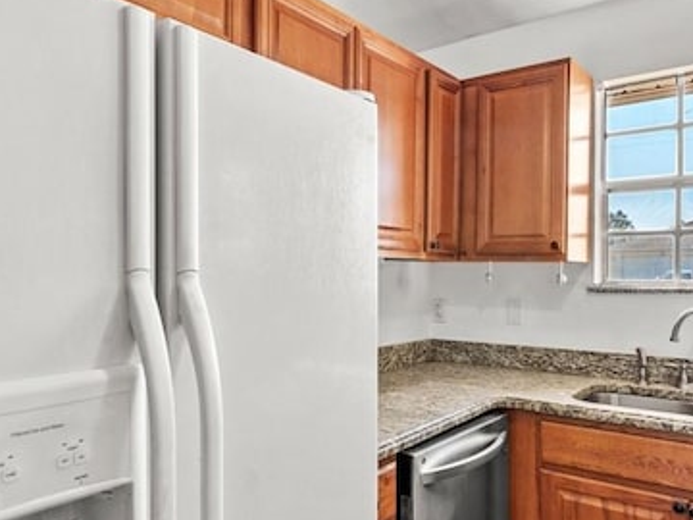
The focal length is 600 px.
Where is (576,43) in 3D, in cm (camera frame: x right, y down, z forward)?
(105, -99, 281)

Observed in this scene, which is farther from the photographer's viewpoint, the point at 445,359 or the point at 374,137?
the point at 445,359

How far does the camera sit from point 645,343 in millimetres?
2566

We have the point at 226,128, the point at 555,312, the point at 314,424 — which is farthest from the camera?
the point at 555,312

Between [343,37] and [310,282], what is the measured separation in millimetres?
1301

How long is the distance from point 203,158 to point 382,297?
2114mm

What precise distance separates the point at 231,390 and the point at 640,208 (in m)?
2.42

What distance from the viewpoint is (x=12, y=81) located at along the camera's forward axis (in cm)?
63

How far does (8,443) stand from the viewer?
0.60 metres

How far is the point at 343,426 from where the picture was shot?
1.06 metres

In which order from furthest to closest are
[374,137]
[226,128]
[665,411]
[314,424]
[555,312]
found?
[555,312], [665,411], [374,137], [314,424], [226,128]

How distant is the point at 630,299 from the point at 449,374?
841 millimetres

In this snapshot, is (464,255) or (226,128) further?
(464,255)

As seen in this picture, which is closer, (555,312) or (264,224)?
(264,224)

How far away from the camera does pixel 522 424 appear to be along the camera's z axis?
2.16 metres

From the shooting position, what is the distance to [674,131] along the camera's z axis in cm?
266

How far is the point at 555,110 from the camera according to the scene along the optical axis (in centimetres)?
253

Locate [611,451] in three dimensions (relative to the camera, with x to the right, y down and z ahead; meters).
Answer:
(0.87, 0.63, 1.98)

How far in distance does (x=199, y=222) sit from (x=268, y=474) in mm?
397

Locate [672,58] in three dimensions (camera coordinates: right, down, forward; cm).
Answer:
(138, -85, 261)

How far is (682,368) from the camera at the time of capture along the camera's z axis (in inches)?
96.5

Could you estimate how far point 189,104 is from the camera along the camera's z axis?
777 millimetres

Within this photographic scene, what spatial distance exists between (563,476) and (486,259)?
0.96m
